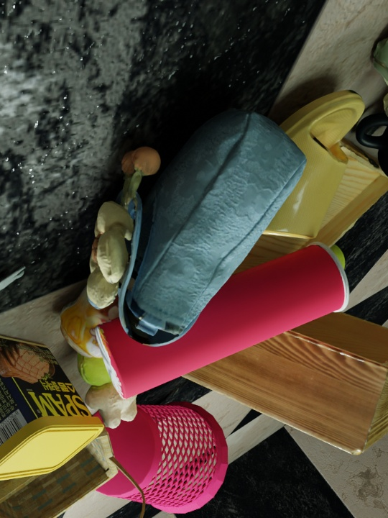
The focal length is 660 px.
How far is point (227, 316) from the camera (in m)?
0.55
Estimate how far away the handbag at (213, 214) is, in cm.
50.3
